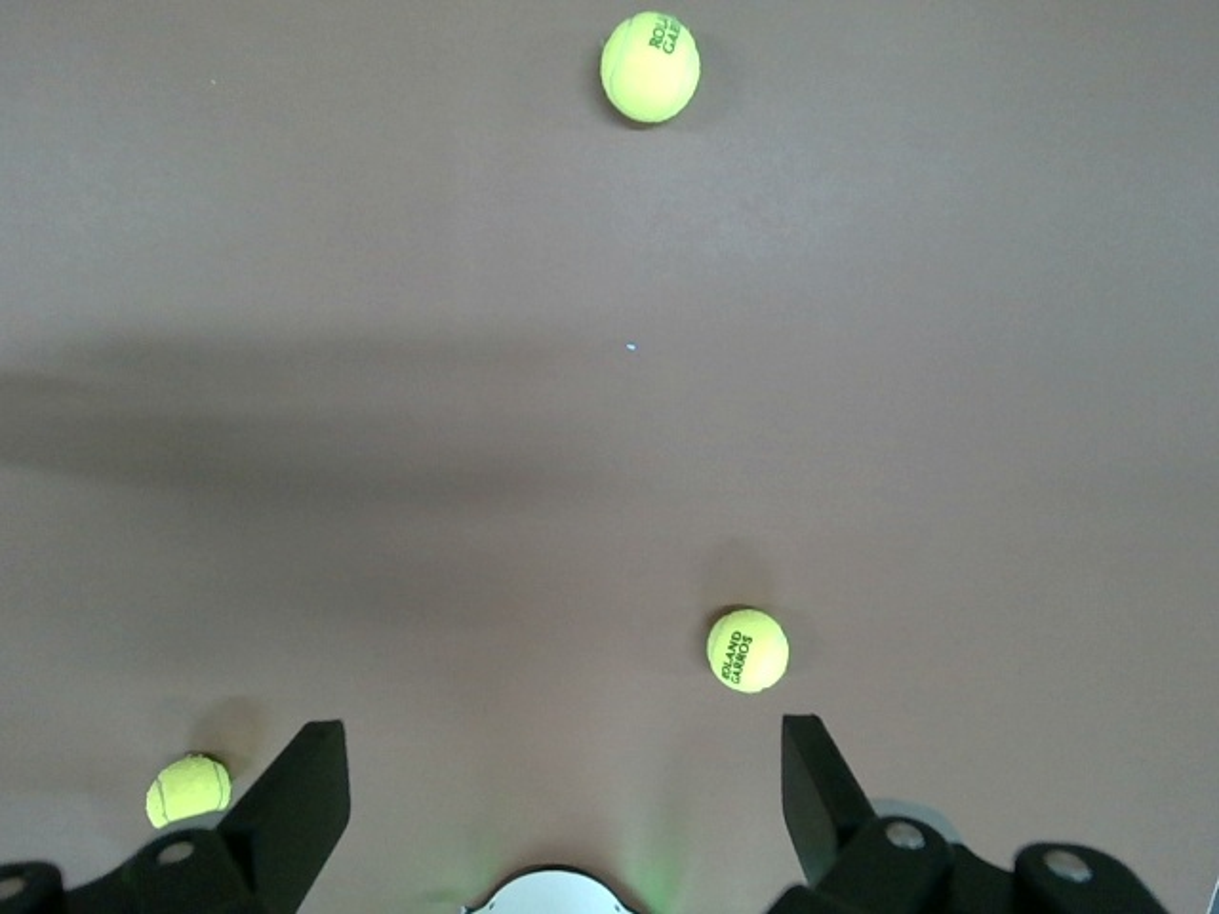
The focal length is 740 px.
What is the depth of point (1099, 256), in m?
0.58
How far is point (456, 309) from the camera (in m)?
0.58
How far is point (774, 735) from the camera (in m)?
0.69
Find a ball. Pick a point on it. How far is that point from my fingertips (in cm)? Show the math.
Where the fingertips would meet: at (565, 728), depth: about 16.4 cm
Ball: at (747, 642), depth: about 60.7 cm
Ahead = object depth - fingertip depth = 60.7 - 16.4 = 44.3 cm
Right of the fingertips: about 12.1 cm
Down from the fingertips: about 9.1 cm
Total distance = sqrt(ahead^2 + right^2 + down^2) = sqrt(44.3^2 + 12.1^2 + 9.1^2) = 46.8 cm
